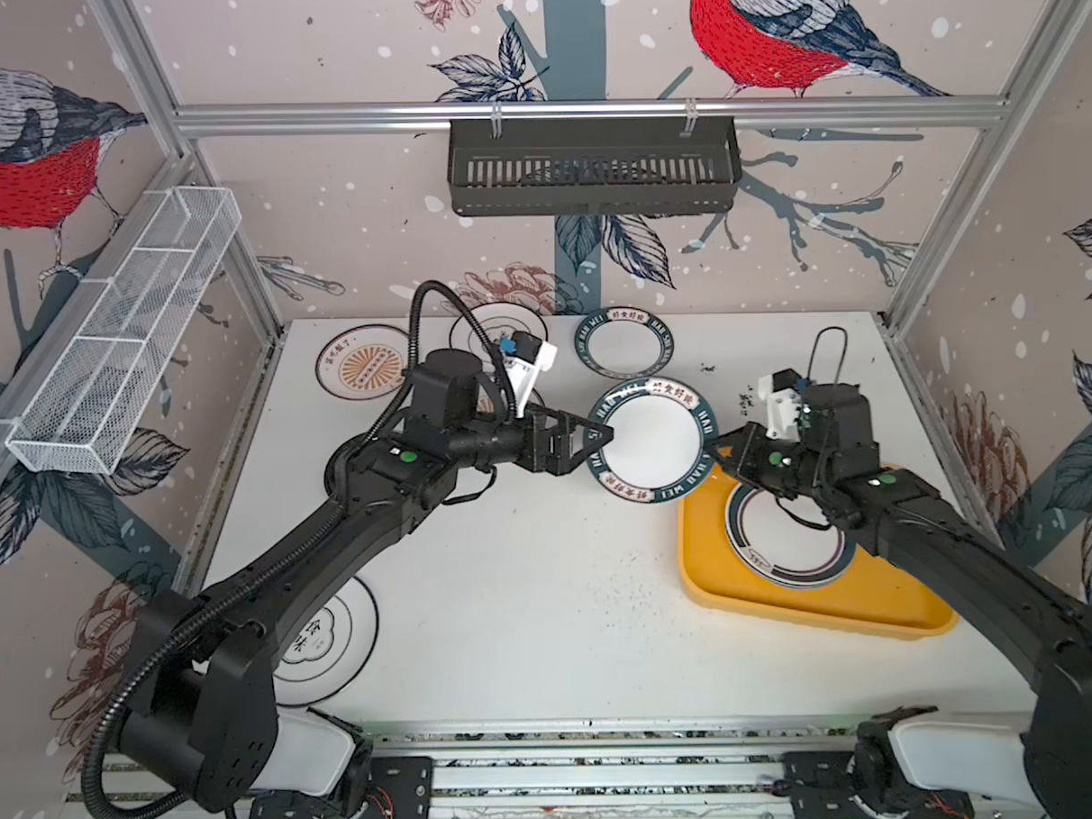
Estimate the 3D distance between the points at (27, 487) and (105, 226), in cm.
34.8
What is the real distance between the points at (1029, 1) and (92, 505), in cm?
134.5
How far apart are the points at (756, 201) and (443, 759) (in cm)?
93.0
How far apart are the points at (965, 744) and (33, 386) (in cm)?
93.6
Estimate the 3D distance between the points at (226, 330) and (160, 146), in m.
0.32
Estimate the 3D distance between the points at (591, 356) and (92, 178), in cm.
75.9
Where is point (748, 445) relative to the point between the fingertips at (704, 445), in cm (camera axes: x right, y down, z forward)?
2.5, -1.1, -10.7
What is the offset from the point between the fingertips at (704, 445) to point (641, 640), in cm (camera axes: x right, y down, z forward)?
-8.0, 25.6, 0.7
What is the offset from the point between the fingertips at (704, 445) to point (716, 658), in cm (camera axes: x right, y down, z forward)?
1.5, 27.4, -0.7
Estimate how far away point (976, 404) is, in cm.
103.9
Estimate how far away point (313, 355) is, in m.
1.18
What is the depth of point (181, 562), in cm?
98.0
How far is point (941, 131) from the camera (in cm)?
97.2
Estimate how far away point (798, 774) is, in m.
0.75
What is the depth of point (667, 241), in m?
1.15
